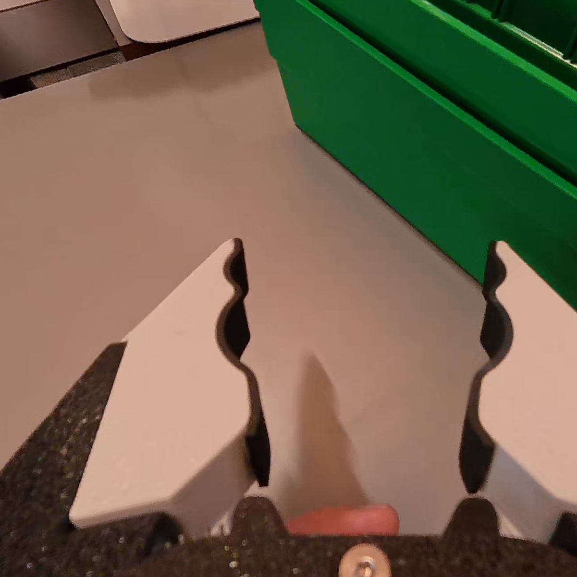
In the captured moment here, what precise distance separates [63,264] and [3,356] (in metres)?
0.056

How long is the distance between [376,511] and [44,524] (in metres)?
0.144

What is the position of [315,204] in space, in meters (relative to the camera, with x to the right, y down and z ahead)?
(0.020, -0.053, 0.262)

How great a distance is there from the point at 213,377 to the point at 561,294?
151 millimetres

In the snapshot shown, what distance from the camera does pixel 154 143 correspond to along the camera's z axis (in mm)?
304

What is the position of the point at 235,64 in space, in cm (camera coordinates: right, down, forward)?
(-3.5, -17.4, 33.6)

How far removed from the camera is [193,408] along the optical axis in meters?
0.080

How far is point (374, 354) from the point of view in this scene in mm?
211

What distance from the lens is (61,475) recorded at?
73 mm

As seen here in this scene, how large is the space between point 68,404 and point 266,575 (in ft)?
0.166

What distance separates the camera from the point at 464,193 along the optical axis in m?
0.173

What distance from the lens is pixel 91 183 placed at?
0.294m

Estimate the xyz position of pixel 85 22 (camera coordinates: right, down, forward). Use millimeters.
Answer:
(-158, -219, 381)

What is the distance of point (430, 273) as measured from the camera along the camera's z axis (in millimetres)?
227

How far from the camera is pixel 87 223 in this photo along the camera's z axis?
0.278m

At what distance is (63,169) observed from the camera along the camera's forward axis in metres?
0.303
